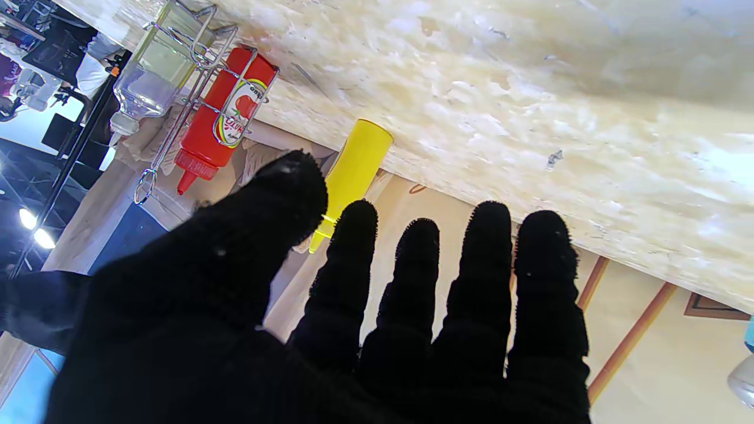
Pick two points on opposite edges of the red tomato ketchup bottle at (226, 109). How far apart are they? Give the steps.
Physical span ~ 15.6 cm
Edges: (182, 194), (256, 55)
Span in the image = sqrt((256 - 182)**2 + (194 - 55)**2) = 157 px
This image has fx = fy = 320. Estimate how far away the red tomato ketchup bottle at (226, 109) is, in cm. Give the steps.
Distance from the camera = focal length * physical span / span in the image = 320 * 15.6 / 157 = 31.8 cm
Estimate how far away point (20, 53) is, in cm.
198.5
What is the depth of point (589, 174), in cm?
21.6
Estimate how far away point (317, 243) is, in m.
0.363
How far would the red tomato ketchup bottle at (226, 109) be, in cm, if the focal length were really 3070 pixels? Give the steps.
Distance from the camera = focal length * physical span / span in the image = 3070 * 15.6 / 157 = 305.0 cm
